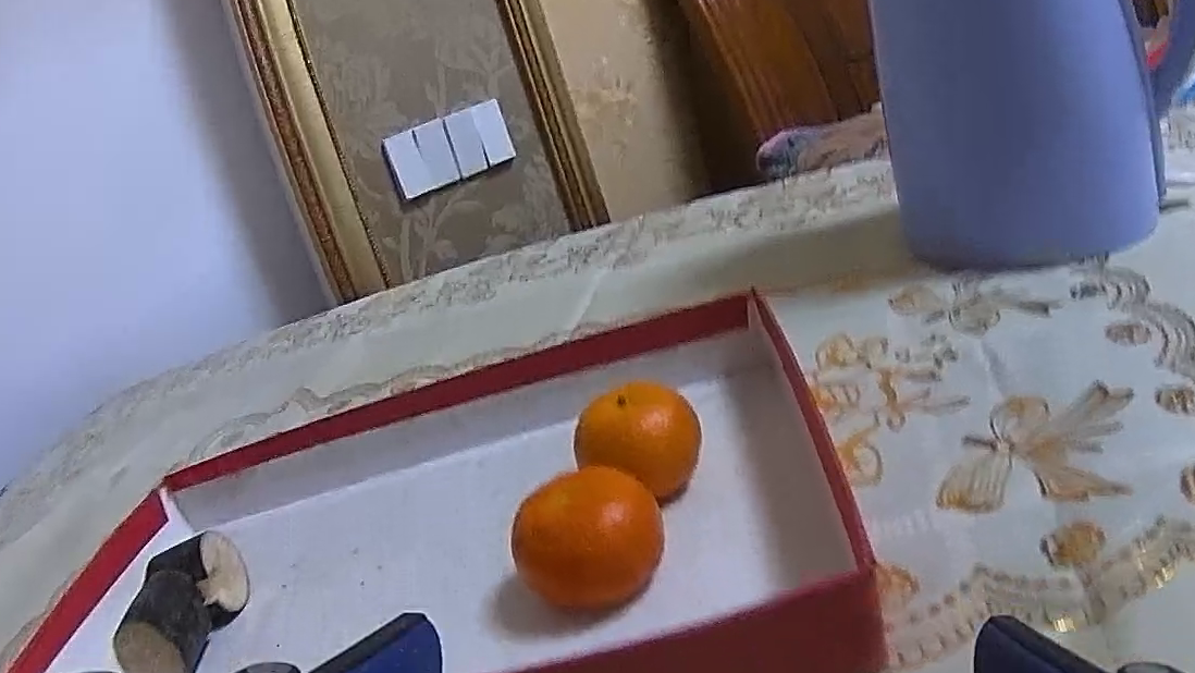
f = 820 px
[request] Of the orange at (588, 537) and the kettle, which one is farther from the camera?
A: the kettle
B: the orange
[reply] A
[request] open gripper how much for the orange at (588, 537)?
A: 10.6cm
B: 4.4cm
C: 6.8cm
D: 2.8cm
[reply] B
